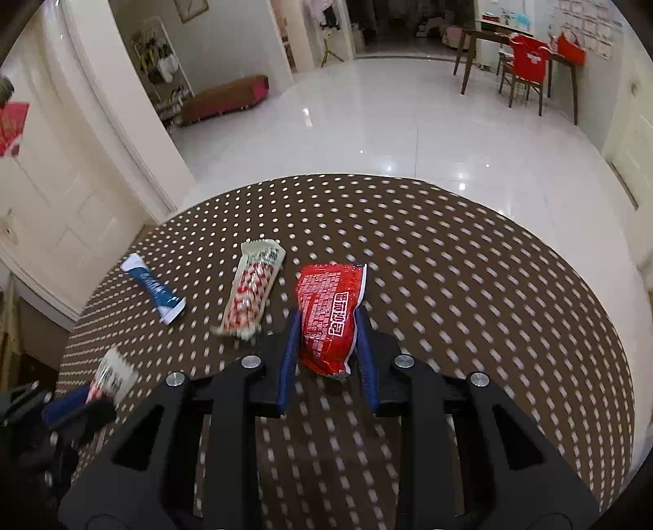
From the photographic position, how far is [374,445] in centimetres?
8.6

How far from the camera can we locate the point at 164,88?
239.7 cm

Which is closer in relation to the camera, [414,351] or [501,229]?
[414,351]

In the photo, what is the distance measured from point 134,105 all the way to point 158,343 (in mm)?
1644

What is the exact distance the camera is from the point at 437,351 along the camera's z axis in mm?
107

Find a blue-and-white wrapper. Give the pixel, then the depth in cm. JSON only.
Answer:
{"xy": [153, 290], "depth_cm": 15.9}

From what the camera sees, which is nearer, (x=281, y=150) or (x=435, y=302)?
(x=435, y=302)

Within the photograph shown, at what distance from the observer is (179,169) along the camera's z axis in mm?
1488

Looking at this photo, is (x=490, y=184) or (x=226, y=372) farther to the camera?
(x=490, y=184)

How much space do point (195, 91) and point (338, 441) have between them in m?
3.858

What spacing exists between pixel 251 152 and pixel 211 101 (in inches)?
60.21

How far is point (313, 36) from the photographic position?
2788 mm

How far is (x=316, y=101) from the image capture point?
2118mm

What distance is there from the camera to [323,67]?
3.121 meters

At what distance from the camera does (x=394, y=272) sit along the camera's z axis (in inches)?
5.45

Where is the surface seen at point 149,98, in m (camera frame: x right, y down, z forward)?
(-2.588, -2.249, 2.456)

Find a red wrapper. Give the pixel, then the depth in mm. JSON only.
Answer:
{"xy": [331, 310], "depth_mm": 114}

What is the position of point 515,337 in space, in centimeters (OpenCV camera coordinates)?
(9.6, 4.3, 9.7)

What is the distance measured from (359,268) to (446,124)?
1.860 meters
